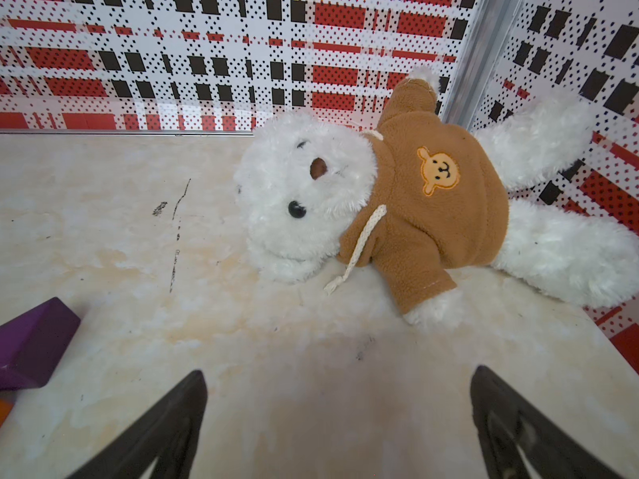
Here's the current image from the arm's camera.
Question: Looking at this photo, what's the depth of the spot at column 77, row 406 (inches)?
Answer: 6.4

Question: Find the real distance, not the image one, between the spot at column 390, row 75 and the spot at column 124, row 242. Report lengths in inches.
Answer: 16.0

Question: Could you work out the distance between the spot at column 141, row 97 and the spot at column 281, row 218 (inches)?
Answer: 14.1

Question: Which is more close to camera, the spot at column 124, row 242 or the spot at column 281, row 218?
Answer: spot at column 281, row 218

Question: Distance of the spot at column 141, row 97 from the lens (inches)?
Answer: 16.0

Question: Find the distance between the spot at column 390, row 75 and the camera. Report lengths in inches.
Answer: 16.1

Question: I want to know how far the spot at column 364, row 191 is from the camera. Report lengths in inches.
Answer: 7.5

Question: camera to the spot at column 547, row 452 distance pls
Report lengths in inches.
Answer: 2.5

